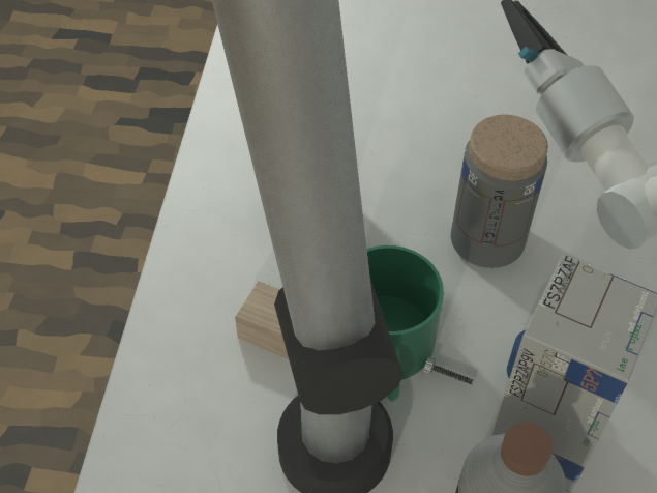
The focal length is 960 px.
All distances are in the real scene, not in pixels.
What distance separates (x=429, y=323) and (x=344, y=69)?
37.0cm

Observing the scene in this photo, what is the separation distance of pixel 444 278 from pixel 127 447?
1.030ft

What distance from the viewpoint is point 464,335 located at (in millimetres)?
843

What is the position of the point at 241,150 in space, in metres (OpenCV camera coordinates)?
(-0.087, -0.096, 0.974)

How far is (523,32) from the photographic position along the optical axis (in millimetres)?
859

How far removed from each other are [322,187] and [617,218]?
1.313ft

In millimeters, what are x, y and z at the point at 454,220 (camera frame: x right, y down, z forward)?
(115, -24, 875)

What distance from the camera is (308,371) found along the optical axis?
1.976ft

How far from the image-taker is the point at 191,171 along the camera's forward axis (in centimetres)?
95.6

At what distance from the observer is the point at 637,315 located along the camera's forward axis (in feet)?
2.056

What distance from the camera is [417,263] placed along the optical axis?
31.84 inches

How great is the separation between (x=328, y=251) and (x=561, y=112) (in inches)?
14.94

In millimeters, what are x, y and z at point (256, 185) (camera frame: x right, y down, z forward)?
(-71, -59, 946)

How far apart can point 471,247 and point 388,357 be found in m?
0.287

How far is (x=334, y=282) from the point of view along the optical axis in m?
0.540

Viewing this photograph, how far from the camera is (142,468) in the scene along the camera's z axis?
769 mm

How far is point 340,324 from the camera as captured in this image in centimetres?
57.7
